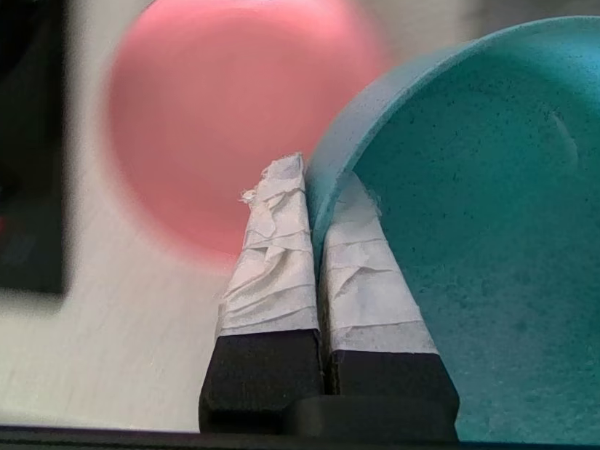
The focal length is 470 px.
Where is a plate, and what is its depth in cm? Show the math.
Pixel: (230, 102)
Opposite edges: (136, 21), (301, 151)
Span in the image = sqrt((301 - 136)^2 + (151 - 21)^2) = 210 px
Real span: about 14.4 cm
Depth = focal length * real span / span in the image = 470 * 14.4 / 210 = 32.2 cm
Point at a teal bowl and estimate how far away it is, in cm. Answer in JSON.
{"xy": [528, 232], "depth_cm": 18.5}
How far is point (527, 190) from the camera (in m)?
0.183
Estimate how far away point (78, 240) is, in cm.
37.8
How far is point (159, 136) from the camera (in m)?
0.344
